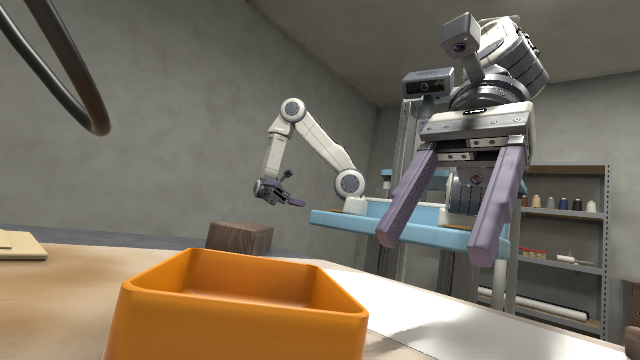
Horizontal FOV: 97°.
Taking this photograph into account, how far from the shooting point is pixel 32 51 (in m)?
0.17

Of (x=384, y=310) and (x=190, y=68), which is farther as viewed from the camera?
(x=190, y=68)

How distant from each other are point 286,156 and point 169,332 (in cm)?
275.5

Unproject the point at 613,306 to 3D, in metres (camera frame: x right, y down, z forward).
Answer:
(2.281, 0.983, 2.228)

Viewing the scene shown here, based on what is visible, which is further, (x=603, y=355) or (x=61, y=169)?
(x=61, y=169)

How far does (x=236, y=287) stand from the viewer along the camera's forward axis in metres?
0.24

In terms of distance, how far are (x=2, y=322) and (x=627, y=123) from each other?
3596 mm

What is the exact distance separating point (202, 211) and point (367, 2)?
2058 mm

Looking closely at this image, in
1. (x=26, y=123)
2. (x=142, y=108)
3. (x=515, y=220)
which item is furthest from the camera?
(x=142, y=108)

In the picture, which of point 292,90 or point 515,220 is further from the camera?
point 292,90

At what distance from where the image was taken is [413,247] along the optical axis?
3322mm

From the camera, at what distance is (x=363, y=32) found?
8.412 feet

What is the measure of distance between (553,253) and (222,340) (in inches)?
127.74

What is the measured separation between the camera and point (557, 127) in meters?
2.71

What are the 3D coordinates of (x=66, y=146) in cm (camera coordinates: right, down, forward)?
(-141.8, -18.7, 160.2)

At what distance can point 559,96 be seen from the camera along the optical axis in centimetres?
274.9

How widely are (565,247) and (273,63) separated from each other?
10.052ft

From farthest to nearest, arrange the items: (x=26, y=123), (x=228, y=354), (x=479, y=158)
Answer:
(x=26, y=123), (x=479, y=158), (x=228, y=354)

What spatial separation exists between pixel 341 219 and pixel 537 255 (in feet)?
7.60

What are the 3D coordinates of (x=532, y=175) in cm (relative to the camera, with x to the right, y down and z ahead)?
(203.3, -4.3, 274.1)

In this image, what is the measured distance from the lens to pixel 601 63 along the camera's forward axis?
242.9cm

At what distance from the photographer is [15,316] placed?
15.5cm

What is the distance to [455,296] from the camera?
0.83 metres
